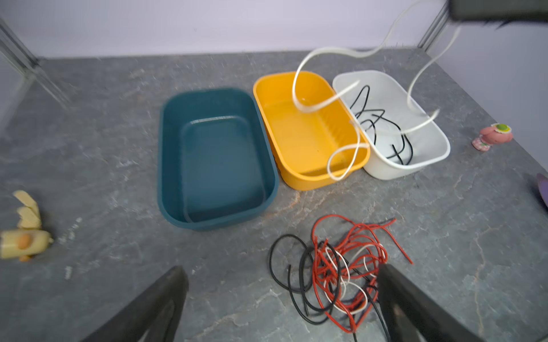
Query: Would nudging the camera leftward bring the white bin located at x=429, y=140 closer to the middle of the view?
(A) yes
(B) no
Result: (B)
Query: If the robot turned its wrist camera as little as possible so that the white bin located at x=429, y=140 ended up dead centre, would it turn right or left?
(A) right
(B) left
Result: (A)
